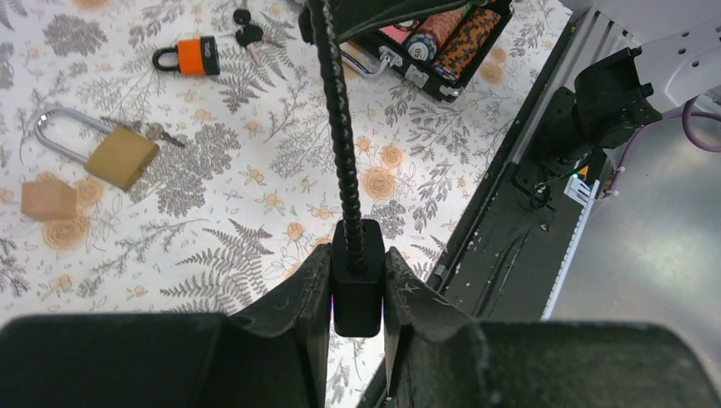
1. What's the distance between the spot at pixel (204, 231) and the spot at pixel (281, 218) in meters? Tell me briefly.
roughly 0.081 m
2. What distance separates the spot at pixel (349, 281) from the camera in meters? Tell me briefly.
Approximately 0.116 m.
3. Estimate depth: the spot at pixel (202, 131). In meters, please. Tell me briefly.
Roughly 0.415 m from the viewpoint.
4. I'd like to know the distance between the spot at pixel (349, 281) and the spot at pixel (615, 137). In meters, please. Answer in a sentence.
It's about 0.428 m.
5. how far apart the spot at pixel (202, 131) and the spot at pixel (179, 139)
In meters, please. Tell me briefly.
roughly 0.026 m
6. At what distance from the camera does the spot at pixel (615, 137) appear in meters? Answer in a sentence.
The camera is 0.411 m from the spot at pixel (615, 137).
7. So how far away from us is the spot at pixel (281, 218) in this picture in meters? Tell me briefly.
Around 0.405 m.
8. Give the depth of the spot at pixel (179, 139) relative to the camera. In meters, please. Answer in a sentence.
It's 0.406 m away.
